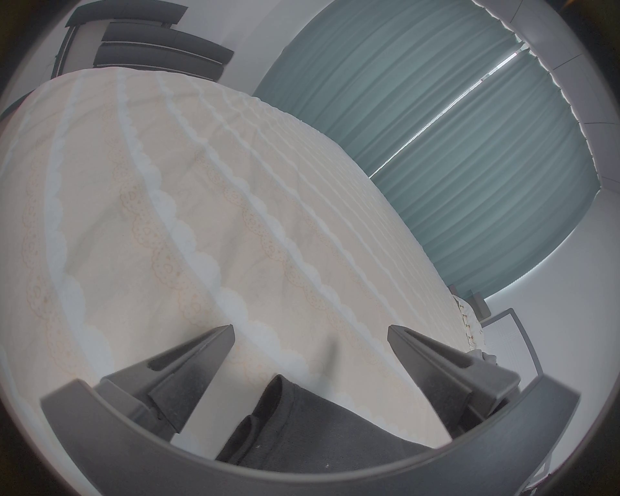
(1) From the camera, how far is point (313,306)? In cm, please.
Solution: 13.8 cm.
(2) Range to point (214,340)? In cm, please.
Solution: 6.9 cm.
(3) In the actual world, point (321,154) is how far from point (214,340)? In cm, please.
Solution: 54.8 cm.
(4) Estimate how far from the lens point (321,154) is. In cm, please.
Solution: 48.8 cm.
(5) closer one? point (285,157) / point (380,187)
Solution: Point (285,157).
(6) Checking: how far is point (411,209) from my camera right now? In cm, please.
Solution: 127.7 cm.
